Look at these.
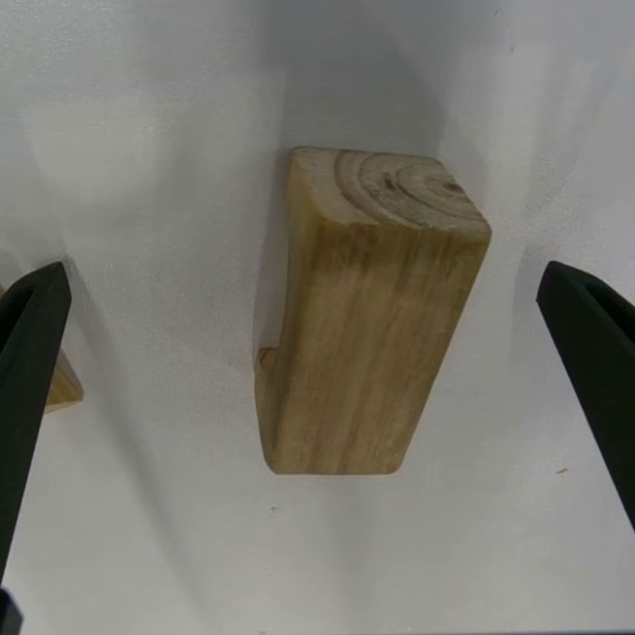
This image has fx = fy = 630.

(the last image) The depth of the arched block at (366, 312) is 4.2 inches.
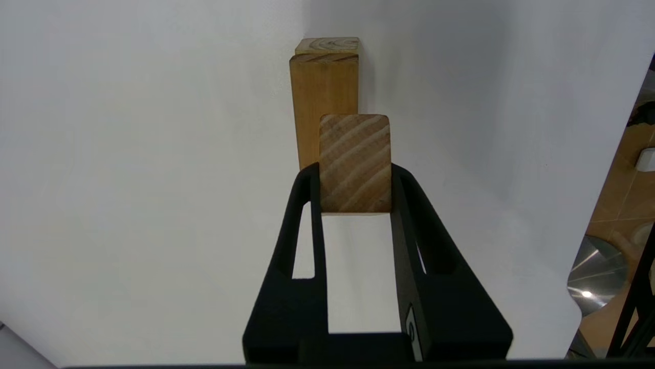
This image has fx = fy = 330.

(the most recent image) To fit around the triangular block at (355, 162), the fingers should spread 1.0 inches.
